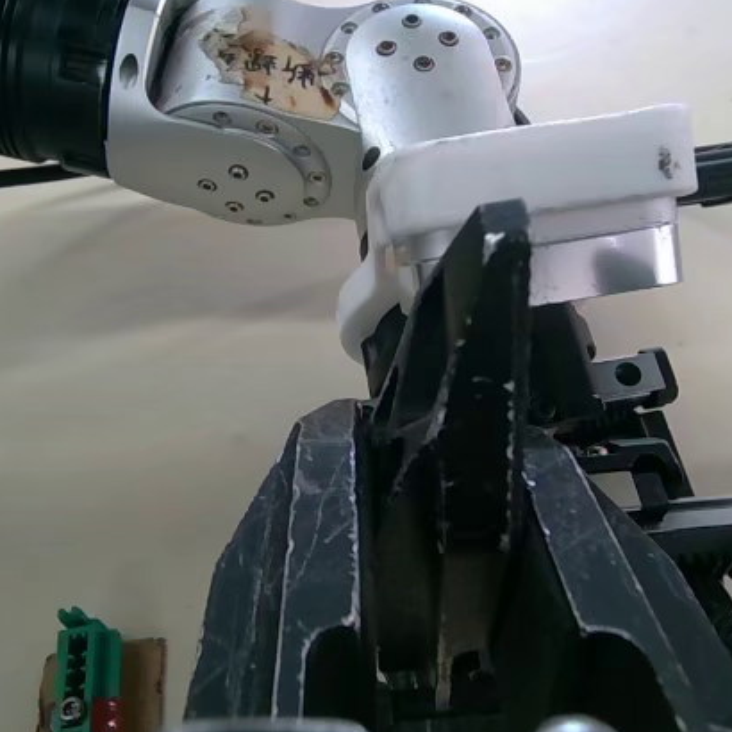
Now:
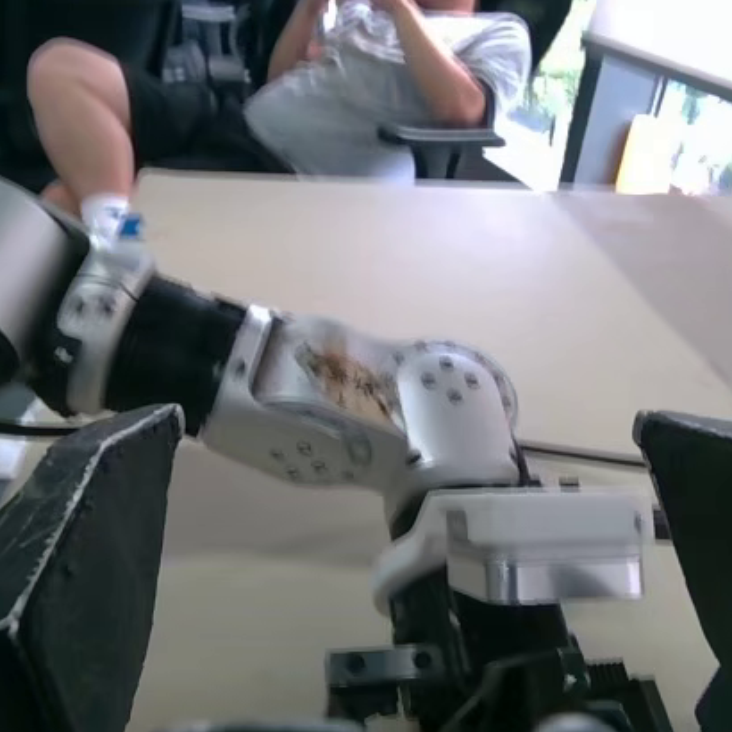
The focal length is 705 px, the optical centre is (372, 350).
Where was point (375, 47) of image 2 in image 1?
out of view
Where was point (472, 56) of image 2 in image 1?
out of view
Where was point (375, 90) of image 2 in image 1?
out of view
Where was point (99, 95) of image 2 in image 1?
out of view
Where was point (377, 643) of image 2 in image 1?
[369, 404]
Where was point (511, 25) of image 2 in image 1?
out of view
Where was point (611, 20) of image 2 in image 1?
out of view
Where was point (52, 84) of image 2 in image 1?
out of view
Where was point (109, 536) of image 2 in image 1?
on the gripper
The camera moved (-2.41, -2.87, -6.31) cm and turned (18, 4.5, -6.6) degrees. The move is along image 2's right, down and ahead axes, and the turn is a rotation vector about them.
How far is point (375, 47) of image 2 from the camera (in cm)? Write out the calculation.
In image 1: out of view, so can't triangulate
Depth ≈ 128.4 cm
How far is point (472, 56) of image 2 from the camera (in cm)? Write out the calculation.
In image 1: out of view, so can't triangulate
Depth ≈ 131.1 cm
